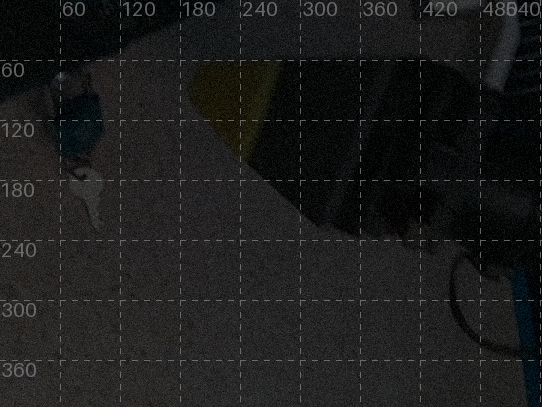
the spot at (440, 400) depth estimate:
57cm
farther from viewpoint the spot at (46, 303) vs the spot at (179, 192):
The spot at (179, 192)
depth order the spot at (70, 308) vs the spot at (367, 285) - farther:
The spot at (367, 285)
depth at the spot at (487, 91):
22cm
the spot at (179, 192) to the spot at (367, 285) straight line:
19cm
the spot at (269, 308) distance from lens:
42cm
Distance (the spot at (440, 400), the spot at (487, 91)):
41cm
